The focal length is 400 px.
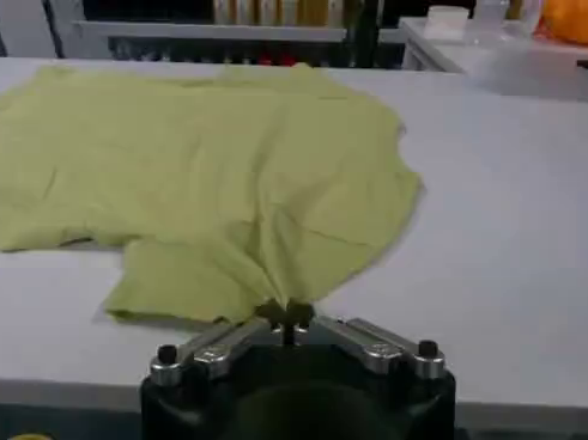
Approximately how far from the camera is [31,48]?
1.831 metres

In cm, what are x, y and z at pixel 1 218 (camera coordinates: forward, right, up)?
(29.1, -22.4, 0.1)

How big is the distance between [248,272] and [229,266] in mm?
15

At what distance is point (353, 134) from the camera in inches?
17.50

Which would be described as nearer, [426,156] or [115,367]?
[115,367]

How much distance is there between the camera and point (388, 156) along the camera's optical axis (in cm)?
40.9

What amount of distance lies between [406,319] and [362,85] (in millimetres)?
454

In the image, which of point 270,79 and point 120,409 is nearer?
point 120,409

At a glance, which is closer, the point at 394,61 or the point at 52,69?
the point at 52,69

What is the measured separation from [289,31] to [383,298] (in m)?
1.214

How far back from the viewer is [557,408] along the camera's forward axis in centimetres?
19.6

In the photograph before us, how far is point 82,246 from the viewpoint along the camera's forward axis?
0.273m

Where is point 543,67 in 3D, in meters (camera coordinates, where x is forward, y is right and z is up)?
(0.746, 0.455, 0.279)

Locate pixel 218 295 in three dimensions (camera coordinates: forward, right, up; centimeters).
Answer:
(23.5, -4.5, -4.5)

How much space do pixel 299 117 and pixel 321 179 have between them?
0.147m

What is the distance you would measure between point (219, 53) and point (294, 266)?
4.716 ft

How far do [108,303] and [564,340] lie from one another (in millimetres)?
265

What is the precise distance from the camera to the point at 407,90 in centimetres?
59.8

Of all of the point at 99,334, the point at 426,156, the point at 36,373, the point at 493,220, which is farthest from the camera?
the point at 426,156

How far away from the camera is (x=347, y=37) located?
1.275m

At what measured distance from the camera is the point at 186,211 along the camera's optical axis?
0.311m

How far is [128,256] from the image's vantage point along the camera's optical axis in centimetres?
26.2

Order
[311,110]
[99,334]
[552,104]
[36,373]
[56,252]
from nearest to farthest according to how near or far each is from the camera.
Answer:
[36,373] → [99,334] → [56,252] → [311,110] → [552,104]
